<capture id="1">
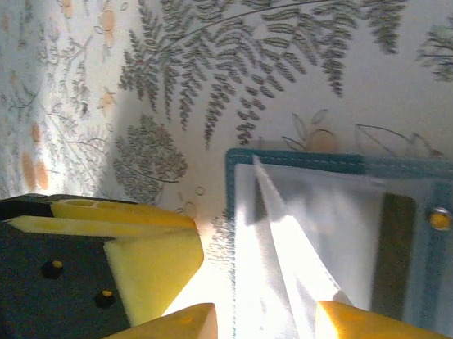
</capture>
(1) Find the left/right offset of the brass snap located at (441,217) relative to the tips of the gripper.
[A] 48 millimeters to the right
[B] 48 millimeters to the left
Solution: A
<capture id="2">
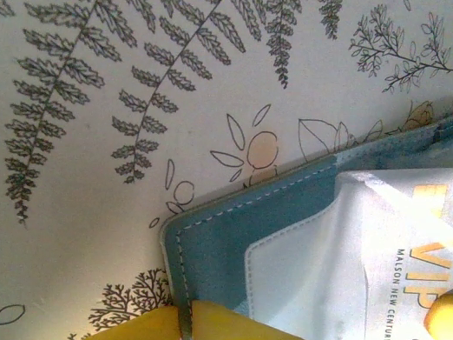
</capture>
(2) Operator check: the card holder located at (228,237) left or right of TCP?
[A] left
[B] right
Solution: B
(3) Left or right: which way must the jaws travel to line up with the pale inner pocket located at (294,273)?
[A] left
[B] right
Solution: B
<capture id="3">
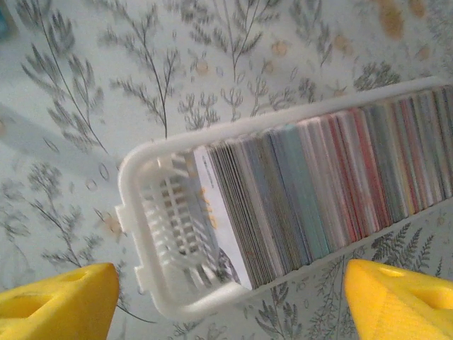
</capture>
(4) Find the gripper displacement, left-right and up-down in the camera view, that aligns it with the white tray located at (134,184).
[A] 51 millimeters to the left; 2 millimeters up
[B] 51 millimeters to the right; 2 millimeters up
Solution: A
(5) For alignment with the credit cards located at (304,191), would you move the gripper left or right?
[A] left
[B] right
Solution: B
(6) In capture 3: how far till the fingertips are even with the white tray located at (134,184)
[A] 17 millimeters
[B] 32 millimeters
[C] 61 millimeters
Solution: C
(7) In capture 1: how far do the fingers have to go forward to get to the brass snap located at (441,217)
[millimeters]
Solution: 6 millimeters
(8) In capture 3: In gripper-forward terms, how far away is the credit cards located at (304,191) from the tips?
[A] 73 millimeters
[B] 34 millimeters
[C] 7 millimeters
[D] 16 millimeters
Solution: A
